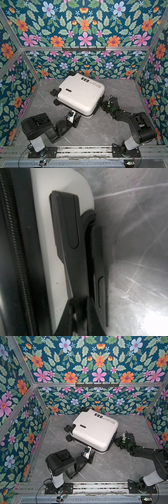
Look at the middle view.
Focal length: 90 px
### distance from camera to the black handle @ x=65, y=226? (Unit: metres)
0.074 m

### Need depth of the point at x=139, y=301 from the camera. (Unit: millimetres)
117 mm

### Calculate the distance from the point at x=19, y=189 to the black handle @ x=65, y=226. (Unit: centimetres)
3.9 cm

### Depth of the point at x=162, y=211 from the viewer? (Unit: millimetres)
88 mm

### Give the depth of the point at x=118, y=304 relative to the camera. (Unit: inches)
5.6 in

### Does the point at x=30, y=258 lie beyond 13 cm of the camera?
No

